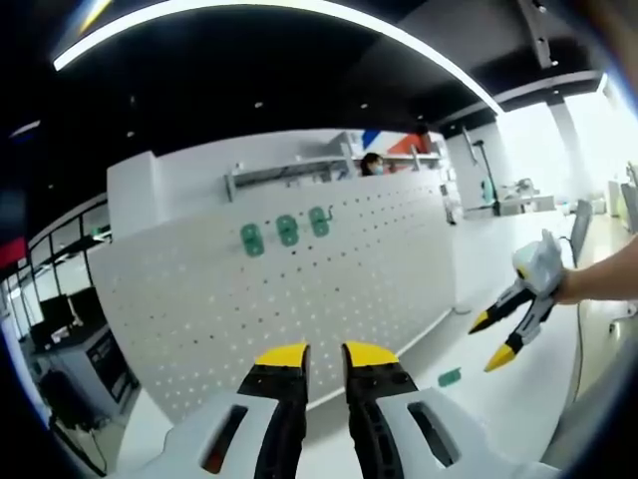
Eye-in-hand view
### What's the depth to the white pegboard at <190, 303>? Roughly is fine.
237 millimeters

